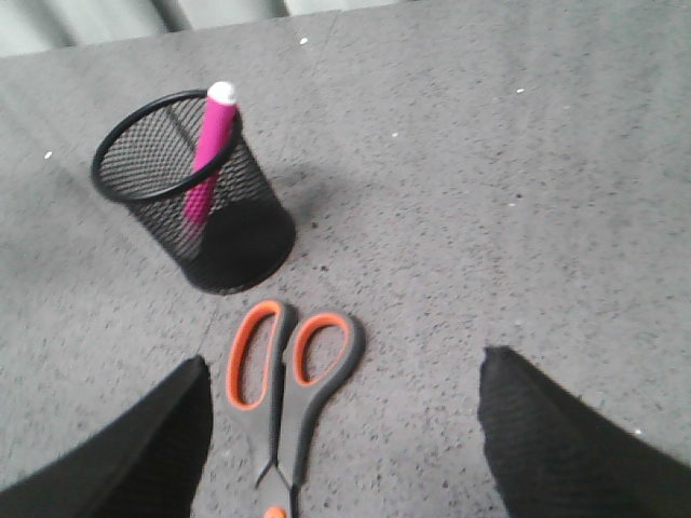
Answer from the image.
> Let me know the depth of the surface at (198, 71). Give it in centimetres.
Roughly 53.0 centimetres.
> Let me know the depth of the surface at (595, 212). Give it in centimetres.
Roughly 30.4 centimetres.
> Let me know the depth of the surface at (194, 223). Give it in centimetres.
Roughly 29.3 centimetres.
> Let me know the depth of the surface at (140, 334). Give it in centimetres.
Roughly 33.6 centimetres.
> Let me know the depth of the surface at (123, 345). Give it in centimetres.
Roughly 33.4 centimetres.
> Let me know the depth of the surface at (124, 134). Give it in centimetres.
Roughly 31.8 centimetres.
